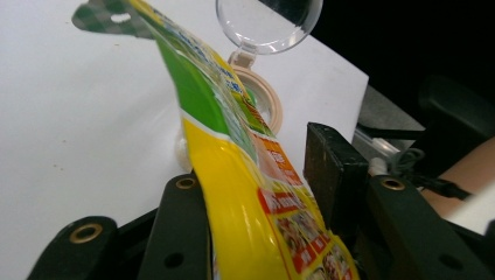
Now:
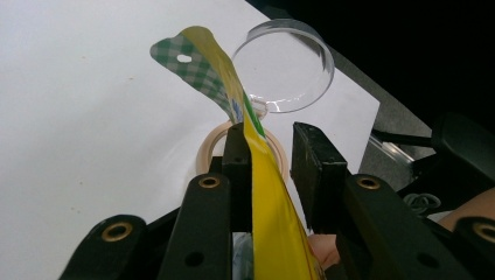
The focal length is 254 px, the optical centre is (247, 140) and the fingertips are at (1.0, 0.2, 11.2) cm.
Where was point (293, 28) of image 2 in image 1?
out of view
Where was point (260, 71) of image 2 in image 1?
[249, 9]
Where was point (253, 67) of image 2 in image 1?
[241, 4]
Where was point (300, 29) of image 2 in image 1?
out of view
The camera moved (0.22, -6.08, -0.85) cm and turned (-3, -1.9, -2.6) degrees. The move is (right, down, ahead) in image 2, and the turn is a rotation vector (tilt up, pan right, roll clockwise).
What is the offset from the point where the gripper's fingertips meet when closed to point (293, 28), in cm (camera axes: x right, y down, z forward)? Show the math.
Same point in image 1: out of view, so can't triangulate
Depth by eye ≈ 16.5 cm
Right of the camera = (x - centre x) × depth / focal length = (293 - 247) × 16.5 / 254 = 3.0 cm
Down from the camera = (y - centre y) × depth / focal length = (28 - 140) × 16.5 / 254 = -7.3 cm
Offset = (right, down, depth) - fingertips = (3.0, -7.3, 16.5) - (1.0, 0.2, 11.2) = (2.0, -7.5, 5.3) cm
Is that point where the fingertips would close? no
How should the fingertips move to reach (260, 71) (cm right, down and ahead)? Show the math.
Same point in image 1: (249, 9)
Lens distortion: small
Without the rotation = (249, 9) rotated by (3, 1.9, 2.6) degrees = (264, -8)
Disparity in y = -8 - 71 = -79 px
Pixels from centre = -8 - 140 = -148 px
Depth = (focal length × move down - pixels from centre × move ahead) / disparity = (254 × (-6.08) - (-148) × (-0.85)) / (-79) = (-1544.32 - 125.8) / (-79) = -1670.12 / (-79) = 21.1 cm
Right of the camera = (x - centre x) × depth / focal length = (260 - 247) × 21.1 / 254 = 1.1 cm
Down from the camera = (y - centre y) × depth / focal length = (71 - 140) × 21.1 / 254 = -5.7 cm
Offset = (right, down, depth) - fingertips = (1.1, -5.7, 21.1) - (1.0, 0.2, 11.2) = (0.1, -5.9, 9.9) cm
Is that point where the fingertips would close? no
